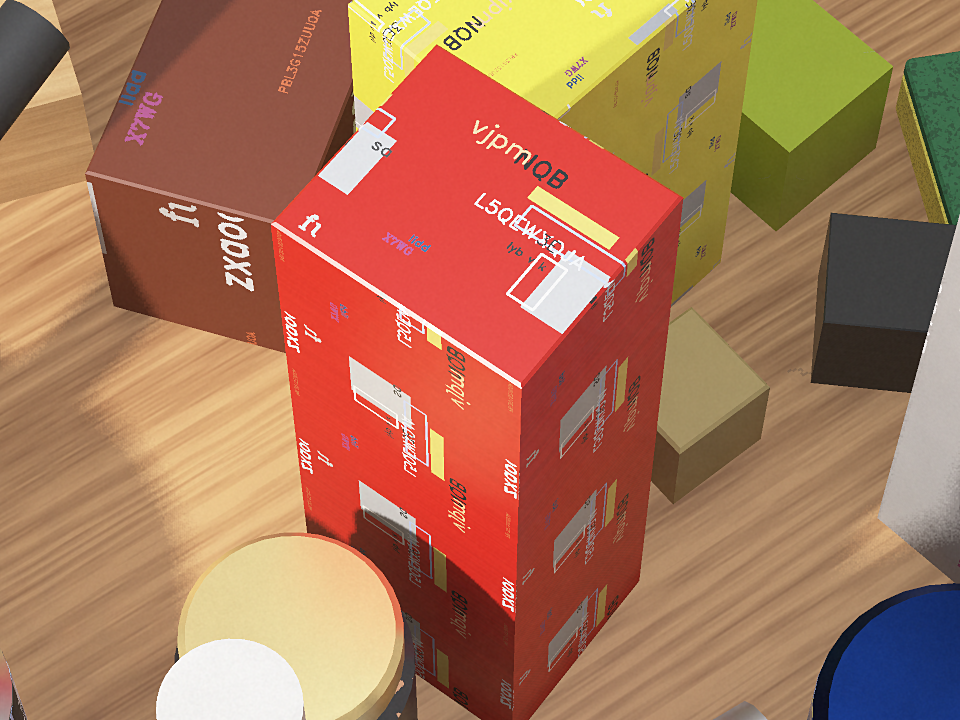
### Using depth, how far is the box @ (480, 373) from the block @ (703, 407) in cm? Reply in plain English.
I get 20 centimeters.

### What's the as-the-crow-flies distance from point (713, 85) to the cube @ (876, 300) in cm? Reply in plain English.
Roughly 10 centimeters.

### Can you tell me which is farther away, the box @ (480, 373) or point (769, 94)? Reply in plain English.
The farther one is point (769, 94).

### What distance is the cube @ (876, 300) from the camera at in cm? Reply in plain English.
About 87 centimeters.

### Is the block @ (703, 407) more distant from the camera than 200 centimeters?
No

### Any idea how far point (291, 158) is from point (769, 94) in cm? Reply in plain English.
Approximately 15 centimeters.

